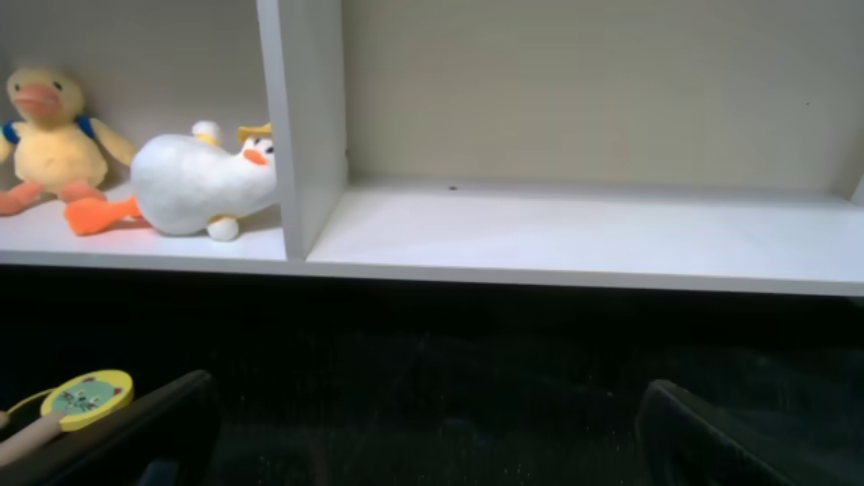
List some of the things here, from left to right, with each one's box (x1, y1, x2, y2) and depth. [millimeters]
- yellow duck plush toy: [0, 69, 135, 216]; 377 mm
- yellow rattle drum: [0, 370, 134, 467]; 292 mm
- white duck plush toy: [65, 122, 277, 242]; 320 mm

